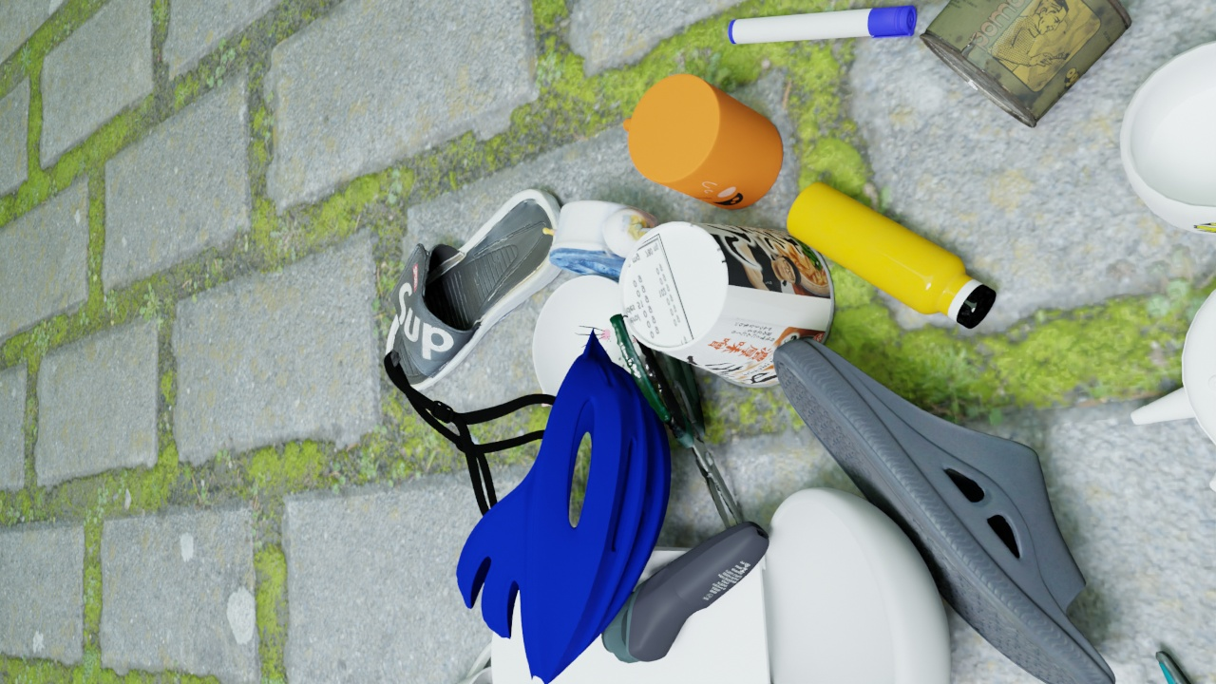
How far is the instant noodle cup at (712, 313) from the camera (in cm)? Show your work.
Opposite edges: (622, 304), (833, 304)
Actual size across the line of sight ~ 15.0 cm
Apparent size = 833 - 622 = 211 px
Focal length ~ 870 px
Depth = focal length * actual size / apparent size = 870 * 15.0 / 211 = 61.8 cm
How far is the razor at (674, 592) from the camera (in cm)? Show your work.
Opposite edges: (617, 657), (753, 522)
Actual size across the line of sight ~ 13.3 cm
Apparent size = sqrt((753 - 617)**2 + (657 - 522)**2) = 192 px
Depth = focal length * actual size / apparent size = 870 * 13.3 / 192 = 60.3 cm
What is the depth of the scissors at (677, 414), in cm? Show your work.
Opposite edges: (618, 314), (745, 521)
Actual size across the line of sight ~ 18.5 cm
Apparent size = sqrt((745 - 618)**2 + (521 - 314)**2) = 243 px
Depth = focal length * actual size / apparent size = 870 * 18.5 / 243 = 66.2 cm
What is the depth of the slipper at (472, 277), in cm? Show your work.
Opposite edges: (385, 350), (555, 198)
Actual size across the line of sight ~ 21.8 cm
Apparent size = sqrt((555 - 385)**2 + (350 - 198)**2) = 228 px
Depth = focal length * actual size / apparent size = 870 * 21.8 / 228 = 83.2 cm
